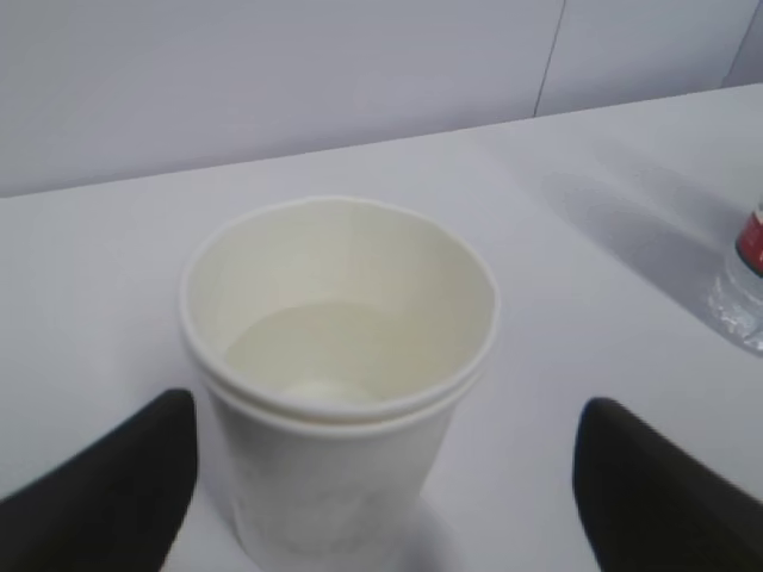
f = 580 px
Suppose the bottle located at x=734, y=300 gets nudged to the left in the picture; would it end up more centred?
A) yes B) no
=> A
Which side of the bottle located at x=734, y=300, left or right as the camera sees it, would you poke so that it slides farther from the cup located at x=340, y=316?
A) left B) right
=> A
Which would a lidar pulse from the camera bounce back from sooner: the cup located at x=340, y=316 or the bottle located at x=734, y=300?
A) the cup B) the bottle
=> A
